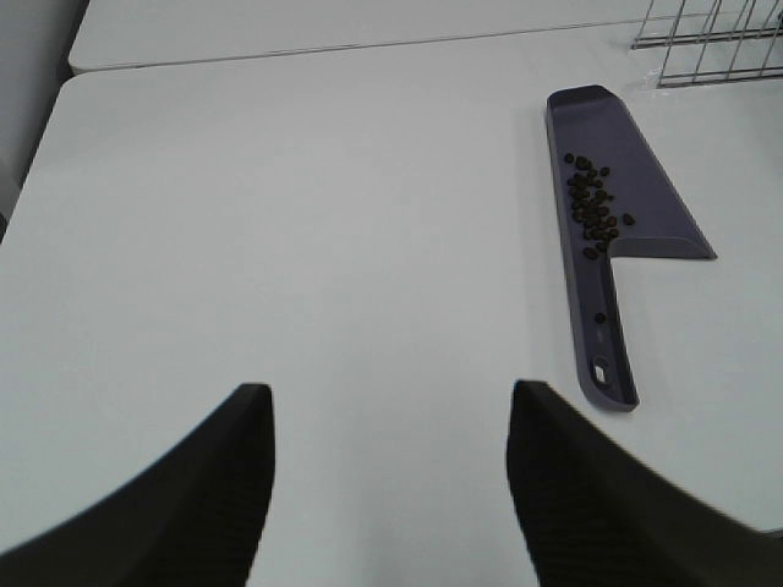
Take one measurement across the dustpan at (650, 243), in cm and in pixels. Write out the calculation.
Real span: about 12.0 cm
Opposite edges: (561, 255), (703, 237)
Apparent span = sqrt((703 - 561)^2 + (255 - 237)^2) = 143 px
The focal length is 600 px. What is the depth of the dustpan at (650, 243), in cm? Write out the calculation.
Depth = focal length * real span / apparent span = 600 * 12.0 / 143 = 50.3 cm
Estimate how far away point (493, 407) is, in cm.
39.8
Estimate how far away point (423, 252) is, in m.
0.490
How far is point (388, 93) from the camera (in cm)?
63.7
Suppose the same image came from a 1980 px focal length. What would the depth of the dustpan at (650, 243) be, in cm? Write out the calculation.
Depth = focal length * real span / apparent span = 1980 * 12.0 / 143 = 166.2 cm
